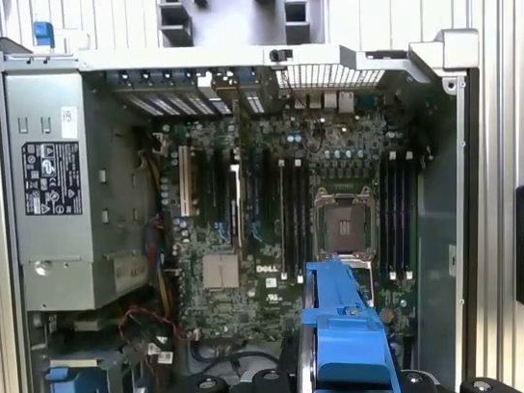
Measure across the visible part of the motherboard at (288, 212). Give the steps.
Real size: about 27.9 cm
Edges: (284, 110), (294, 328)
Size in pixels = sqrt((294 - 284)^2 + (328 - 110)^2) = 218 px
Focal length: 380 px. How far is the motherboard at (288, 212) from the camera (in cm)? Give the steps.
Distance from the camera = focal length * real size / size in pixels = 380 * 27.9 / 218 = 48.6 cm
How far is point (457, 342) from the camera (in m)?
0.35
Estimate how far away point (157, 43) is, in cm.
48.3
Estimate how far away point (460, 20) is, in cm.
48.3
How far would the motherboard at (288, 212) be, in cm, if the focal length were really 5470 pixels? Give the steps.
Distance from the camera = focal length * real size / size in pixels = 5470 * 27.9 / 218 = 700.1 cm
